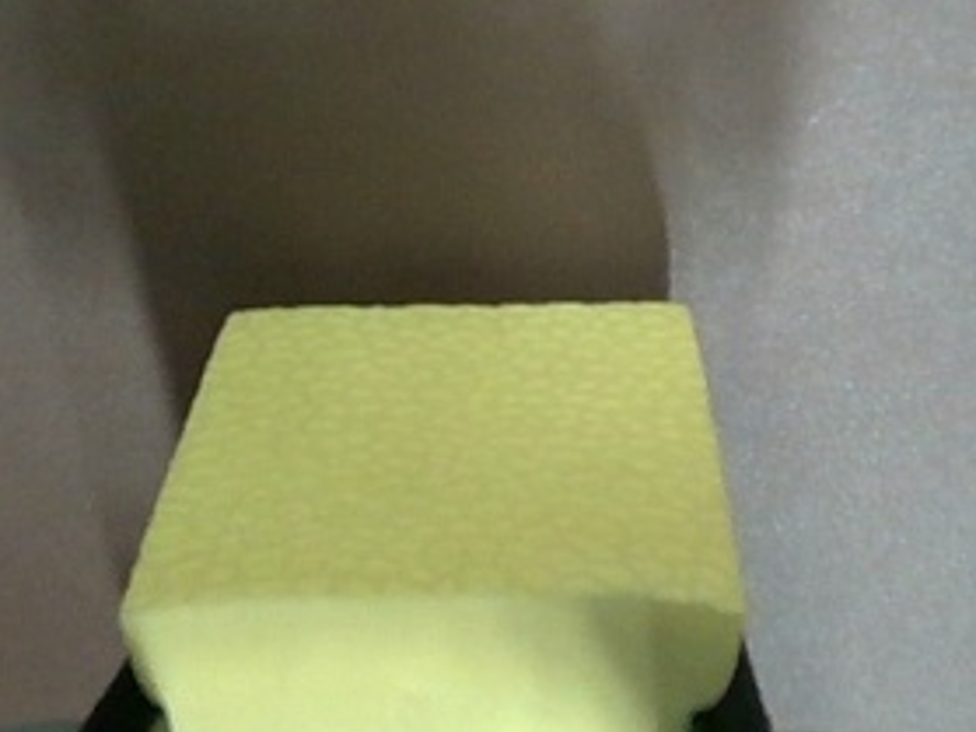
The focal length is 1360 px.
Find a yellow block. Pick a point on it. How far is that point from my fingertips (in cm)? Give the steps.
Where the fingertips would meet: pixel (450, 707), depth ≈ 16.4 cm
Yellow block: pixel (435, 607), depth ≈ 12.4 cm
Ahead = object depth − fingertip depth = 12.4 − 16.4 = -4.0 cm
Right of the fingertips ≈ 0.1 cm
Down from the fingertips ≈ -2.4 cm
Total distance = √(ahead² + right² + down²) = √((-4.0)² + 0.1² + (-2.4)²) = 4.7 cm
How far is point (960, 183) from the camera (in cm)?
17.6
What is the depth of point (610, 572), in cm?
12.6
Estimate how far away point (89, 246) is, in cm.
18.5
